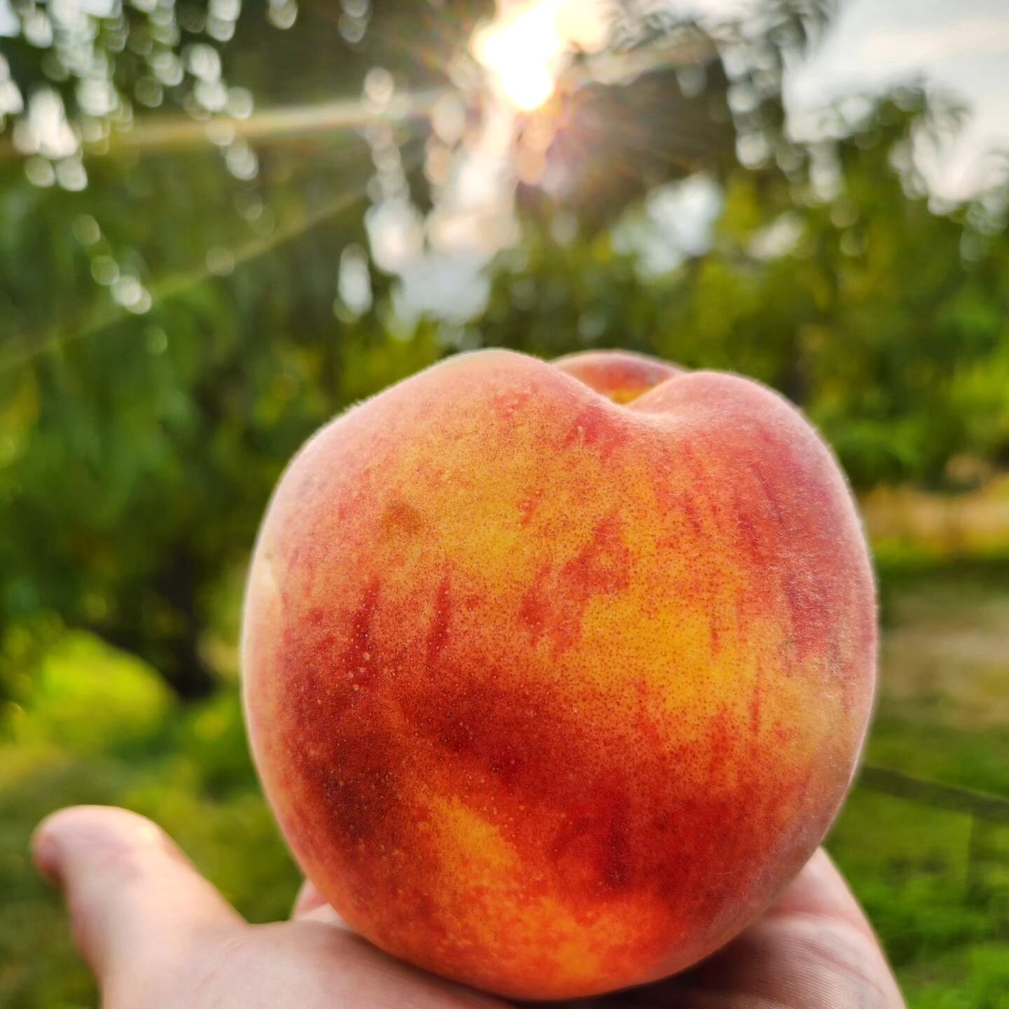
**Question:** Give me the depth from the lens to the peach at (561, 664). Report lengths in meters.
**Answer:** 0.184 meters.

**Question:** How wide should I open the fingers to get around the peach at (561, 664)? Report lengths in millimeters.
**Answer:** 82 millimeters.

